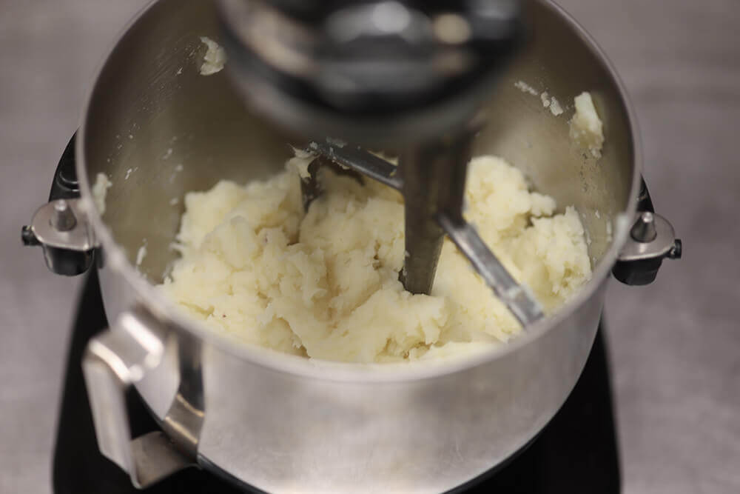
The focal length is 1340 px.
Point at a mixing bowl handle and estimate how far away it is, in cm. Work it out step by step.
Pixel: (109, 398)
Edge pixels: (119, 317), (144, 486)
Span in pixels = √((144 − 119)² + (486 − 317)²) = 171 px
Actual span ≈ 6.4 cm
Distance = focal length × actual span ÷ span in pixels = 1340 × 6.4 ÷ 171 = 50.2 cm
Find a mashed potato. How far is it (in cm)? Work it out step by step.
Pixel: (360, 264)
Edge pixels: (171, 273), (588, 261)
Span in pixels = √((588 − 171)² + (273 − 261)²) = 417 px
Actual span ≈ 19.9 cm
Distance = focal length × actual span ÷ span in pixels = 1340 × 19.9 ÷ 417 = 63.9 cm
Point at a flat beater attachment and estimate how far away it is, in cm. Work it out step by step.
Pixel: (428, 211)
Edge pixels: (328, 140), (541, 313)
Span in pixels = √((541 − 328)² + (313 − 140)²) = 274 px
Actual span ≈ 11.1 cm
Distance = focal length × actual span ÷ span in pixels = 1340 × 11.1 ÷ 274 = 54.3 cm
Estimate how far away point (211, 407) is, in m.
0.53
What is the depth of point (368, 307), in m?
0.61
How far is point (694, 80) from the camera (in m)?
0.86
